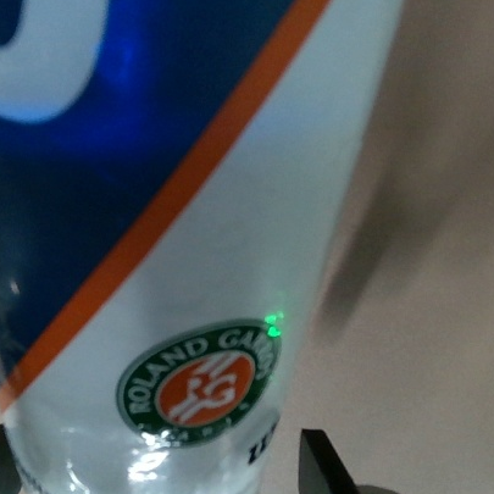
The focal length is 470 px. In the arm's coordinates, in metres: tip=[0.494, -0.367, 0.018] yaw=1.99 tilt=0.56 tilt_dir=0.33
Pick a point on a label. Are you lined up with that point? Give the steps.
Label: pixel (193, 387)
Where the gripper would land: (167, 388)
Error right in the picture ≈ 0.015 m
Error up in the picture ≈ 0.090 m
Picture right, in the arm's axes = (cos(yaw), sin(yaw)) = (cos(1.99), sin(1.99)) = (-0.407, 0.913)
Picture up, in the arm's axes = (-sin(yaw), cos(yaw)) = (-0.913, -0.407)
Move = error right * picture right + error up * picture up = 0.015 * (-0.407, 0.913) + 0.090 * (-0.913, -0.407) = (-0.088, -0.023) m
New position = tip + move = (0.494, -0.367) + (-0.088, -0.023) = (0.406, -0.390) m
Length of the move = sqrt((-0.088)^2 + (-0.023)^2) = 0.091 m
Lined up (within 0.02 m)? 0.091 >= 0.02, so no
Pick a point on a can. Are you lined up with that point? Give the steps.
Can: pixel (136, 146)
Where the gripper would land: (167, 388)
Error right in the picture ≈ 0.009 m (as if seen from straight overhead; perspective puts the point's pixel left of the landing spot)
Error up in the picture ≈ 0.129 m
Picture right, in the arm's axes = (cos(yaw), sin(yaw)) = (cos(1.99), sin(1.99)) = (-0.407, 0.913)
Picture up, in the arm's axes = (-sin(yaw), cos(yaw)) = (-0.913, -0.407)
Move = error right * picture right + error up * picture up = 0.009 * (-0.407, 0.913) + 0.129 * (-0.913, -0.407) = (-0.121, -0.044) m
New position = tip + move = (0.494, -0.367) + (-0.121, -0.044) = (0.373, -0.411) m
Length of the move = sqrt((-0.121)^2 + (-0.044)^2) = 0.129 m
Lined up (within 0.02 m)? 0.129 >= 0.02, so no
